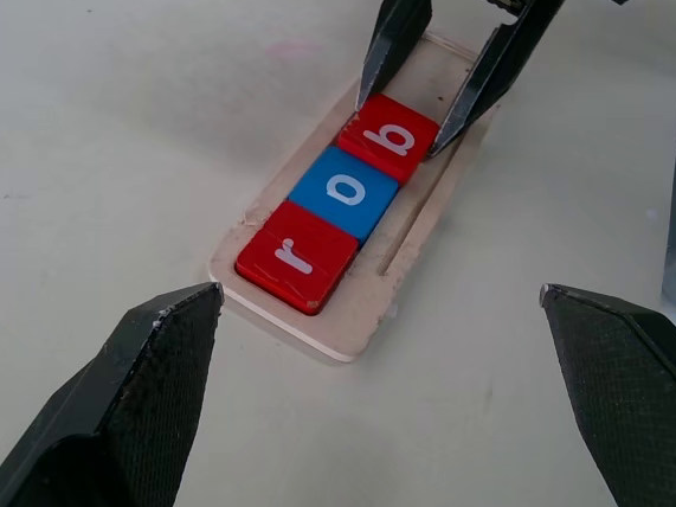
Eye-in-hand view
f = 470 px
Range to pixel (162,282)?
15 cm.
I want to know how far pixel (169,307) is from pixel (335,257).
8 cm.
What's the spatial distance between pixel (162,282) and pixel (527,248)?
13 cm.
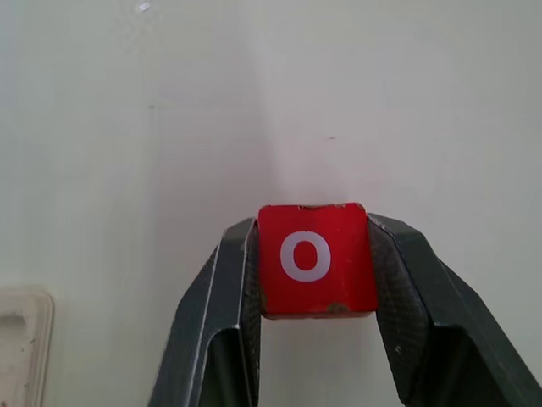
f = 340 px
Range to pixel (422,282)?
6 cm.
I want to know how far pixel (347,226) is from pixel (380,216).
1 cm.
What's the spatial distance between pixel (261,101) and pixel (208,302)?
9 cm.
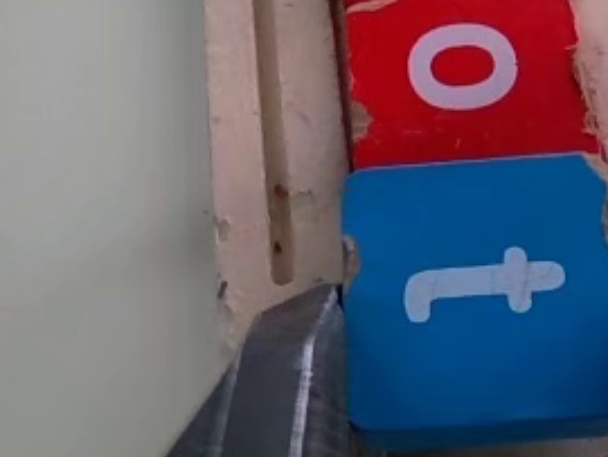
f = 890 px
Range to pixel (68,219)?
13 cm.
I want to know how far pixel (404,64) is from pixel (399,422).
5 cm.
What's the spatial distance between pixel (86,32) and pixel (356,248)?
7 cm.
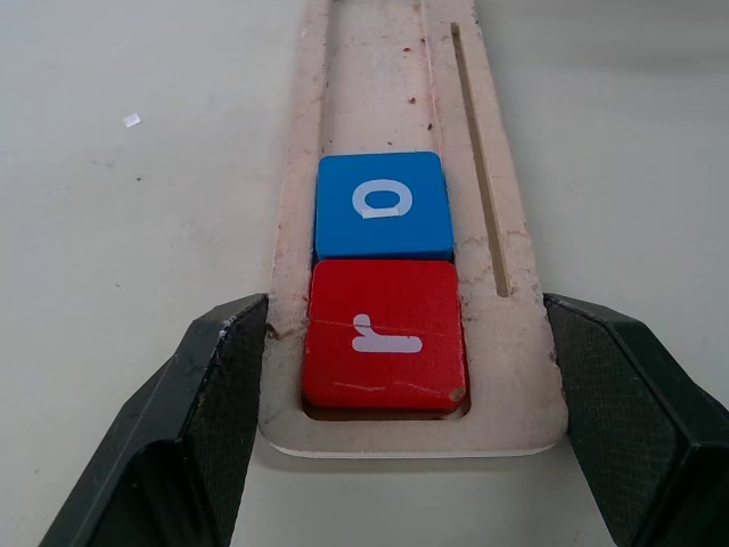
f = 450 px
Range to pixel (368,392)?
8 cm.
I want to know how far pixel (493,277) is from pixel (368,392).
4 cm.
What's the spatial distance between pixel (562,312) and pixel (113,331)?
10 cm.
